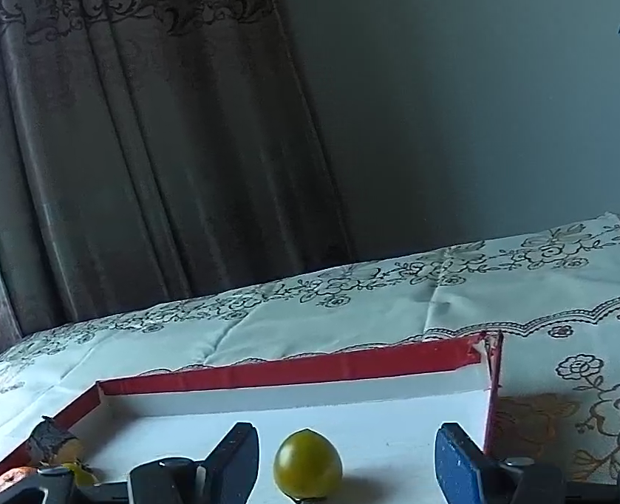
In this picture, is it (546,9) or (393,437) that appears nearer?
(393,437)

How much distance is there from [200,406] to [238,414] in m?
0.035

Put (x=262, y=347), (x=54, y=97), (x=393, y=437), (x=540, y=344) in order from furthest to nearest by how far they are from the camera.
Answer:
1. (x=54, y=97)
2. (x=262, y=347)
3. (x=540, y=344)
4. (x=393, y=437)

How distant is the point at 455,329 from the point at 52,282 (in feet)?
2.502

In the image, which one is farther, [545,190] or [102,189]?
[545,190]

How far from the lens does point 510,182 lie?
1.128 m

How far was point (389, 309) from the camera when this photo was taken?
495 millimetres

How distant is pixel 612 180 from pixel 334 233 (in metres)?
0.716

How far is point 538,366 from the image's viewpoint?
1.072 ft

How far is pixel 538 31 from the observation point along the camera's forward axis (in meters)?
0.987

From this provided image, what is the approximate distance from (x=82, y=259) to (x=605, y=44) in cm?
105.6

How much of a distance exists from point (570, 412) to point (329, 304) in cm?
31.9

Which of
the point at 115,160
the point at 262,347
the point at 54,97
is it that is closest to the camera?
the point at 262,347

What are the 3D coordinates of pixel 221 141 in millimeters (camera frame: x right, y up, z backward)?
(-208, 259, -1268)

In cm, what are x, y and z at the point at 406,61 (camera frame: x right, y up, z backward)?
(21.1, 43.2, -118.6)

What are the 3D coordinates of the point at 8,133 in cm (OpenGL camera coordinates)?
(-53.2, 21.8, -85.9)

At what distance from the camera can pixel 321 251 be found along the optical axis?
144.0 cm

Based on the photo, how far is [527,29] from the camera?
1.000 m

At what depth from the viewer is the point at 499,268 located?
1.714ft

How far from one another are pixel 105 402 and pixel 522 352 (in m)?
0.325

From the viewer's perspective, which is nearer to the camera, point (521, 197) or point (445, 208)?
point (521, 197)

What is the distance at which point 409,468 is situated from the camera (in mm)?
260

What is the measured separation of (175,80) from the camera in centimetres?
111.4
